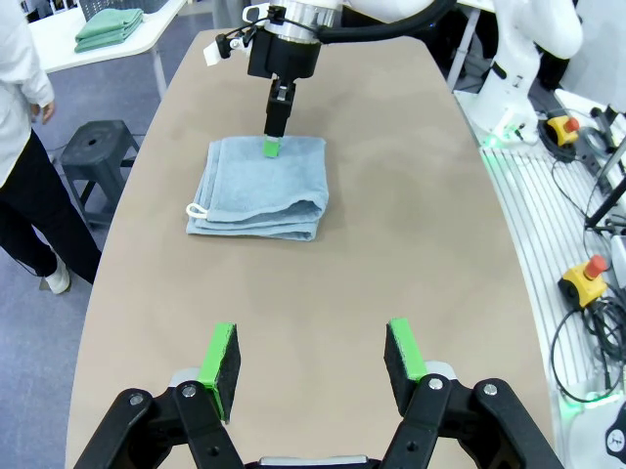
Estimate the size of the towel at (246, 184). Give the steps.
Real size ≈ 18.7 cm
Edge pixels: (200, 182), (327, 190)
Size in pixels = √((327 − 200)² + (190 − 182)²) = 127 px
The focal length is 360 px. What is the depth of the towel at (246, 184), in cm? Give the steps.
Distance from the camera = focal length × real size / size in pixels = 360 × 18.7 / 127 = 53.0 cm
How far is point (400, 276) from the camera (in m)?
0.443
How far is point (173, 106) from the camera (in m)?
0.611
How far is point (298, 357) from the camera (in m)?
0.381
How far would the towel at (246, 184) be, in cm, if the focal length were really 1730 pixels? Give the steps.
Distance from the camera = focal length × real size / size in pixels = 1730 × 18.7 / 127 = 254.7 cm
